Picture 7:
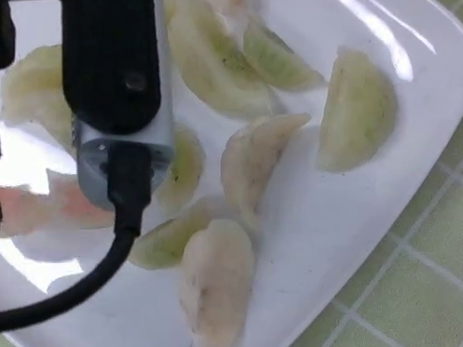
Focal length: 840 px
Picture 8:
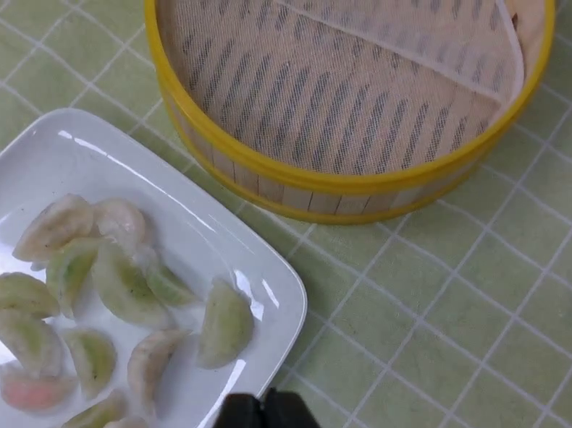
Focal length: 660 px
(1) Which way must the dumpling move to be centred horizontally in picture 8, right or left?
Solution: right
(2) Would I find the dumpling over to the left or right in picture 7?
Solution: right
